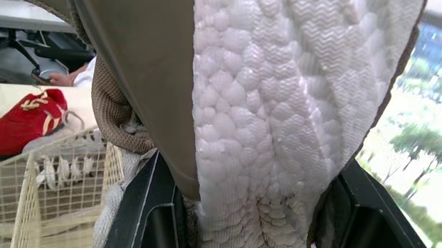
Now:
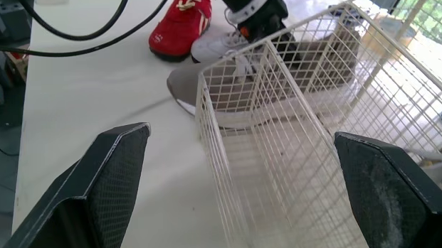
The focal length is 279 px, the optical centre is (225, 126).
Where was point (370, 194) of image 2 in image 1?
on the gripper
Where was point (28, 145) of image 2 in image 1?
out of view
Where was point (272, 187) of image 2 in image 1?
out of view
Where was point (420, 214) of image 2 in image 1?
on the gripper
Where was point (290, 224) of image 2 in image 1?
out of view
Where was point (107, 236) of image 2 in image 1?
on the gripper
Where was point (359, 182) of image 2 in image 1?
on the gripper
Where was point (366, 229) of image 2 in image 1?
on the gripper
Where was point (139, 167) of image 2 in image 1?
on the gripper
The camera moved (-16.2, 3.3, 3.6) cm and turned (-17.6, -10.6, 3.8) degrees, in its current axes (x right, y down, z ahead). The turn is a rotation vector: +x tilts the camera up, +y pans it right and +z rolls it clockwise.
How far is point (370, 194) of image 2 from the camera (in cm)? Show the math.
In image 1: it moves with the camera, so can't triangulate
Depth by eye ≈ 7.6 cm
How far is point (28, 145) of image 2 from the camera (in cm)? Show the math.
In image 1: out of view, so can't triangulate
Depth by eye ≈ 31.5 cm
